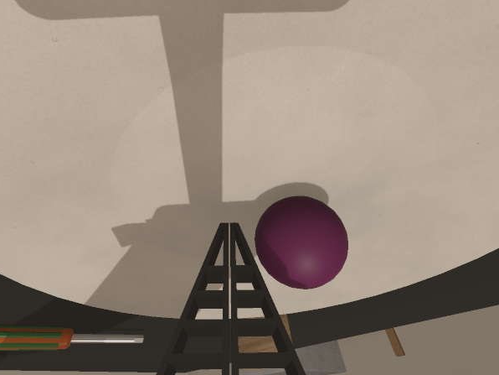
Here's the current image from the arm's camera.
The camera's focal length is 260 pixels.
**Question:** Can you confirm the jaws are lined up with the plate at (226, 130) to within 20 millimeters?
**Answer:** no

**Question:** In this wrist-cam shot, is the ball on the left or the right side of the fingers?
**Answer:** right

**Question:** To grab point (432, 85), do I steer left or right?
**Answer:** Going by the photo, right.

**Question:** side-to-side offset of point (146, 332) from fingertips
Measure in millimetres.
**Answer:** 103 millimeters to the left, more or less.

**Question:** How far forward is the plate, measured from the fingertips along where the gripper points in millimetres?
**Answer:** Close to 12 millimeters.

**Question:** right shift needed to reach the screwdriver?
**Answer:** no

